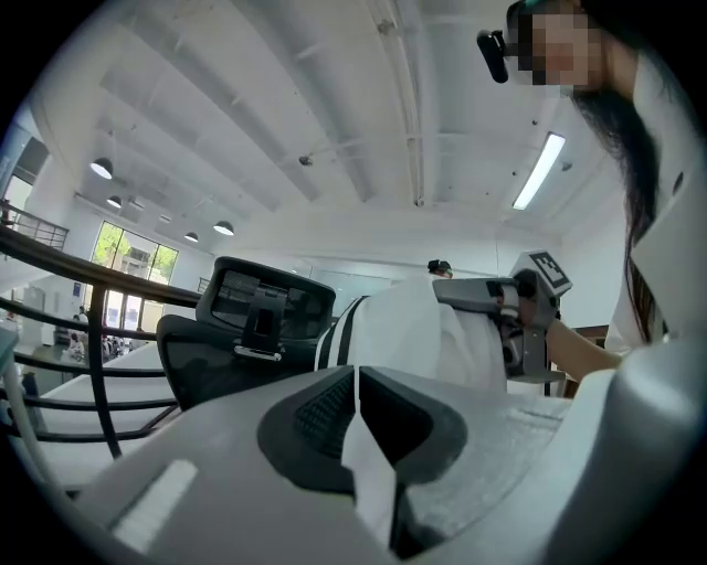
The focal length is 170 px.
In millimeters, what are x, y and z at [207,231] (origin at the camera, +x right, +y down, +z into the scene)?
(-5634, -1992, 4984)

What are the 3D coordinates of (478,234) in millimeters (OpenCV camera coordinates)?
(2215, -869, 2503)

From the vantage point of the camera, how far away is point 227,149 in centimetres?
236.9

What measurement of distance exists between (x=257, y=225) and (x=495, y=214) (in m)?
6.168

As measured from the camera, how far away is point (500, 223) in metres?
2.354

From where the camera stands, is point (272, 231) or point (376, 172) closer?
point (376, 172)

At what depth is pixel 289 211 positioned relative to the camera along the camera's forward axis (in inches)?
169.42

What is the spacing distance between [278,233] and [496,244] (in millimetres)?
4995

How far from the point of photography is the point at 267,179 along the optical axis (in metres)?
3.301

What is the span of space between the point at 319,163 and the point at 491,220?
338.5 centimetres

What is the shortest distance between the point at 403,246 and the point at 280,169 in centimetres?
294.3

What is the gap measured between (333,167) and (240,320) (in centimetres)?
337.6

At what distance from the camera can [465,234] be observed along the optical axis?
260.1cm

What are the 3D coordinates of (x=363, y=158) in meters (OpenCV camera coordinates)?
(0.163, -2.155, 2.471)

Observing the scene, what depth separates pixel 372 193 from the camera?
3354 millimetres

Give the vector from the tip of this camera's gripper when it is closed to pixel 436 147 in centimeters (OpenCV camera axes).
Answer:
(112.1, -192.2, 165.8)

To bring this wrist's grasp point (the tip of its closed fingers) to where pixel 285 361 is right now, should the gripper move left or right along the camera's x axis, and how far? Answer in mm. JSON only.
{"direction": "left", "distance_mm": 152}

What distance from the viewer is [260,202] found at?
12.985 ft

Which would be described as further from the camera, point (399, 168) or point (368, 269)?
point (368, 269)

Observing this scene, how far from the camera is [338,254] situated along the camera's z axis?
11.329 ft

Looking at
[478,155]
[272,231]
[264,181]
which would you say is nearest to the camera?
[478,155]

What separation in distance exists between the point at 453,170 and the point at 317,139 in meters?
2.247

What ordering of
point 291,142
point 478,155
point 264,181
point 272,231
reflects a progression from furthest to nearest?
1. point 272,231
2. point 264,181
3. point 291,142
4. point 478,155

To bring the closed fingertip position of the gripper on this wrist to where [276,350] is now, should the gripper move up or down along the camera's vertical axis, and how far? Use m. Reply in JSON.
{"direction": "down", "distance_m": 0.075}

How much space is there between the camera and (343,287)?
213.66 inches

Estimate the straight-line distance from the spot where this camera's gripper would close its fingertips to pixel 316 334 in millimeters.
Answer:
314
